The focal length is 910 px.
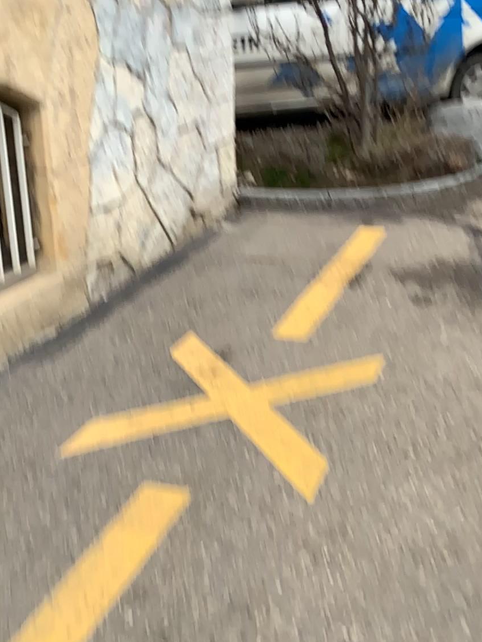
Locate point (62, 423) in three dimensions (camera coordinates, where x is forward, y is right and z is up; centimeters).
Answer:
(300, -59, -34)

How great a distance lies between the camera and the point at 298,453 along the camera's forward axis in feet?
8.80

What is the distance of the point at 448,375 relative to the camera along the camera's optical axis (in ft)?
11.0

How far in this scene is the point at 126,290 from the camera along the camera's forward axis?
4284 mm

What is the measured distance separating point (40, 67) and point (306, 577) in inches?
86.1

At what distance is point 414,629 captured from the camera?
6.72 feet

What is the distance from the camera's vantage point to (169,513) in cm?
250

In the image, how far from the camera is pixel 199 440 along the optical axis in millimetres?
2865

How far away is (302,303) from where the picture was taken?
411cm

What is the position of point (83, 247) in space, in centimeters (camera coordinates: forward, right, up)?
(387, -67, 31)

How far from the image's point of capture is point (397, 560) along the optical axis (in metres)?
2.29

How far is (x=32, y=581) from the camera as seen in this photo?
223cm

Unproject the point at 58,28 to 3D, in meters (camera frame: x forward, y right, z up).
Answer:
(3.50, -0.70, 1.13)
